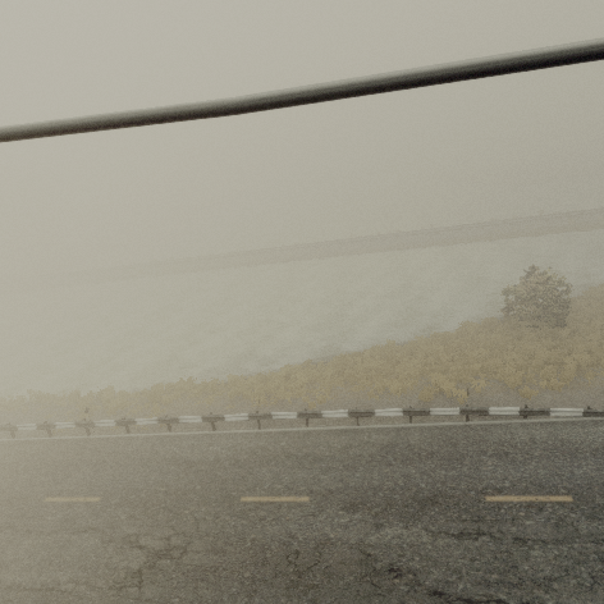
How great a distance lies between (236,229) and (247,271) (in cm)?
3130

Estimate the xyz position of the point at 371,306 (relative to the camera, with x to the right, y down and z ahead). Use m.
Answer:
(4.88, 0.21, 29.79)

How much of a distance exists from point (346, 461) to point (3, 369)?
88.6 ft

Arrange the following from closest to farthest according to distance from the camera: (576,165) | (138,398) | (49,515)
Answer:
1. (49,515)
2. (138,398)
3. (576,165)

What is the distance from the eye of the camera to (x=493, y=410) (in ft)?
50.9

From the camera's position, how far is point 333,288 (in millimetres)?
34953

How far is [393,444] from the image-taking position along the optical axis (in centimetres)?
1526

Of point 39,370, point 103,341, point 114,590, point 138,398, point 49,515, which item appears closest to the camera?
point 114,590

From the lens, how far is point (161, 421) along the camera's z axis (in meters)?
17.4

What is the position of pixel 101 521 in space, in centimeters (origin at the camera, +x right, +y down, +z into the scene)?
(-660, 713, 1349)

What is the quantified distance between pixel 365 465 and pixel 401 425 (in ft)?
8.54

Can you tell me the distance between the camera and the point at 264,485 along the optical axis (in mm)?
14101

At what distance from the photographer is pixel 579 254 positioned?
3366 cm

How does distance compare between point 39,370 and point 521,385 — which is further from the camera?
point 39,370

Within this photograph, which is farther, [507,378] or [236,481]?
[507,378]

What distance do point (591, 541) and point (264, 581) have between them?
829 cm
